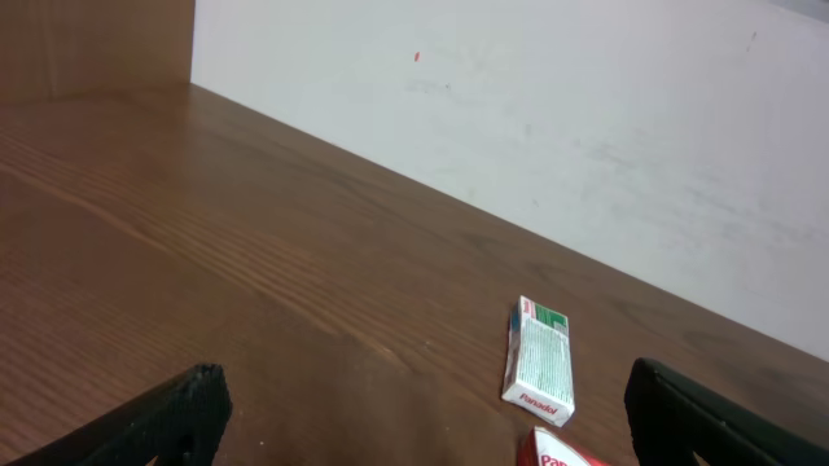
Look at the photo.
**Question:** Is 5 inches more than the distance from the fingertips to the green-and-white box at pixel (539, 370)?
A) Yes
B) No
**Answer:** B

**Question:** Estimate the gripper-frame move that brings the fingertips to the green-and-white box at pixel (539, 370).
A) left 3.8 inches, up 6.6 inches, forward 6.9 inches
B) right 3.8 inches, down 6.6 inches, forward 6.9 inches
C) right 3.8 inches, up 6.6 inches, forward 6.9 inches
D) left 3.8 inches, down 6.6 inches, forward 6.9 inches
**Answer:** B

